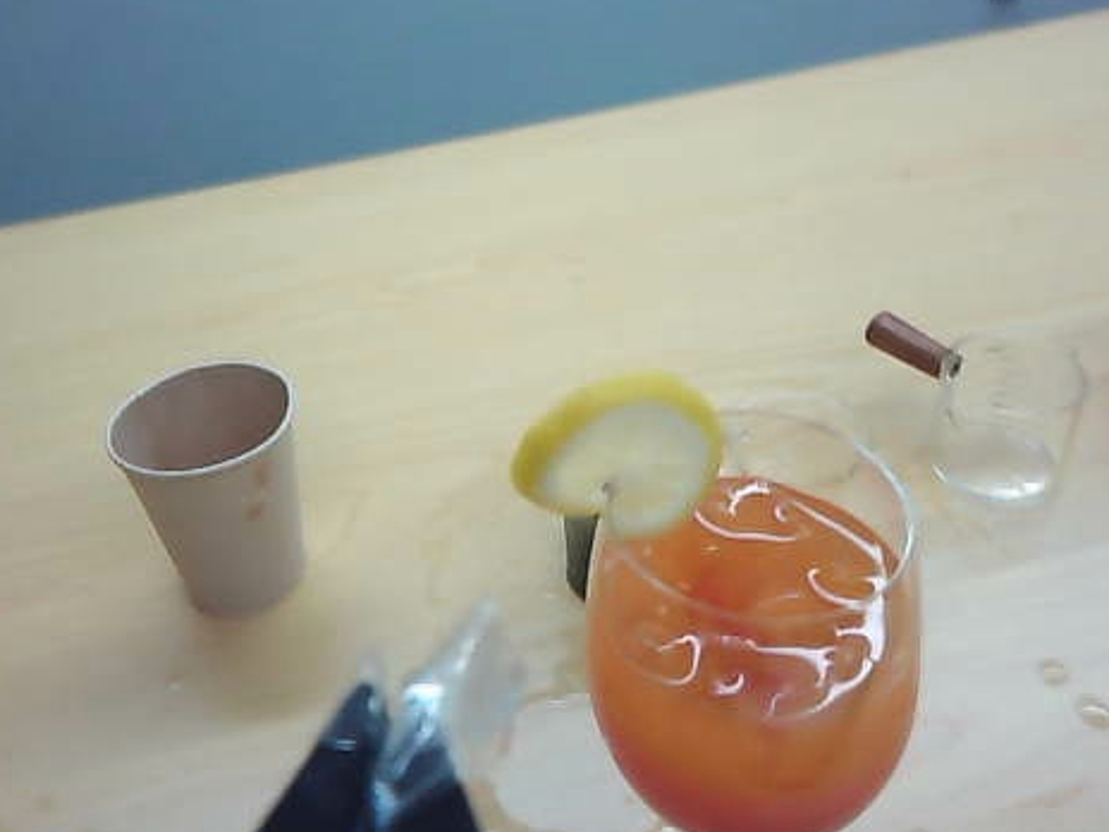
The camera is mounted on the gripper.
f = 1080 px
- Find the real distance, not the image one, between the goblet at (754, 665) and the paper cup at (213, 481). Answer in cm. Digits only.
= 26.1
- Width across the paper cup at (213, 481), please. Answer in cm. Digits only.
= 6.5
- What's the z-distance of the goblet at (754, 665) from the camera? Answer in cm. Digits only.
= 22.5
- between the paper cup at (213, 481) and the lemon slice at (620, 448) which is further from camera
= paper cup
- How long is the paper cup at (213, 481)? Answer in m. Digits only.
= 0.109
